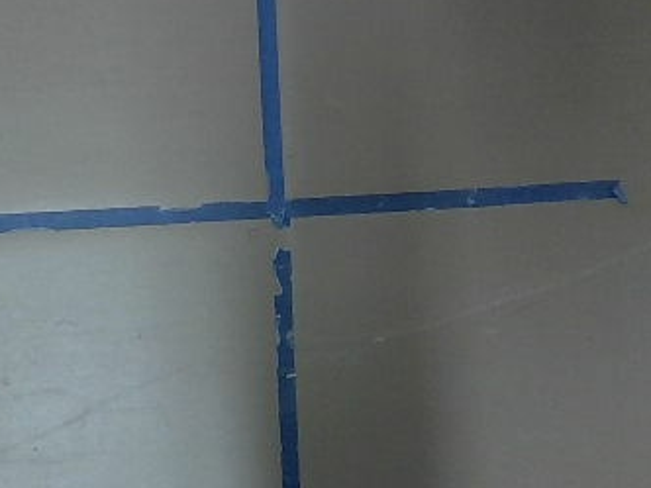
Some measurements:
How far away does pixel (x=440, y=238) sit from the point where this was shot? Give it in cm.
Close to 49.9 centimetres.
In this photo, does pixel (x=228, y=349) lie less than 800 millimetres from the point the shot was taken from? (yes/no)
yes
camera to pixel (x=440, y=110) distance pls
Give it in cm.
Roughly 49.2 centimetres from the viewpoint.
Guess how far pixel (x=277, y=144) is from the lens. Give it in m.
Approximately 0.482 metres.
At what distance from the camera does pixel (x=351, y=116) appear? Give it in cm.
Roughly 48.6 centimetres.
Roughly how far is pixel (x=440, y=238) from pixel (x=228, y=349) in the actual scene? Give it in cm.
Roughly 12.9 centimetres in a straight line.
